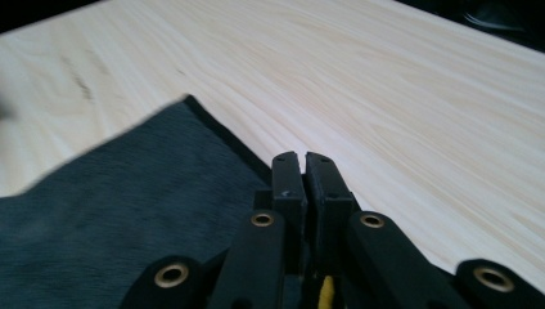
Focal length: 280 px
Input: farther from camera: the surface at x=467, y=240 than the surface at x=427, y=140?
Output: Nope
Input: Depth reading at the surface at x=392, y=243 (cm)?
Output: Estimated at 6.0 cm.
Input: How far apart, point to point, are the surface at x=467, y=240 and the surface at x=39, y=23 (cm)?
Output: Around 49.8 cm.
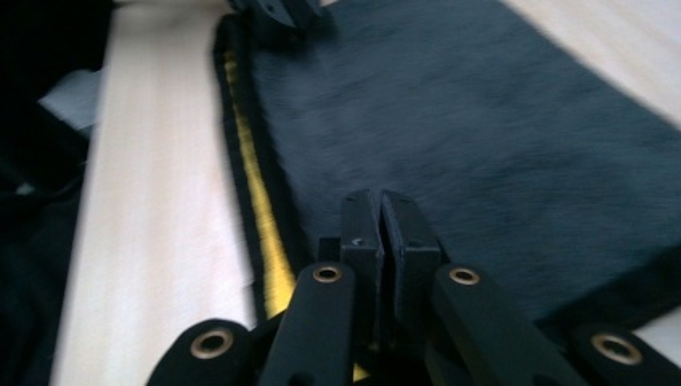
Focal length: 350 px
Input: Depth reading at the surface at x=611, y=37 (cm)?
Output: Estimated at 16.2 cm.
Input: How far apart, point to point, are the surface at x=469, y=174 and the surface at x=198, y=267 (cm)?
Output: Around 11.0 cm.
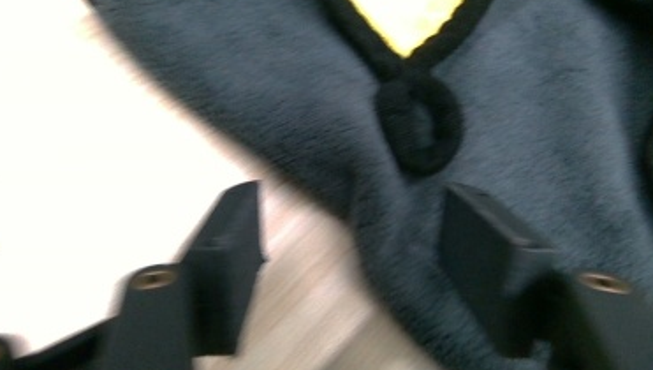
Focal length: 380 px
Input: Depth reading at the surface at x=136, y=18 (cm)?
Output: Estimated at 13.9 cm.
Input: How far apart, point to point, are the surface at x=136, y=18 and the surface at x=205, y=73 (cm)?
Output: Around 3.5 cm.
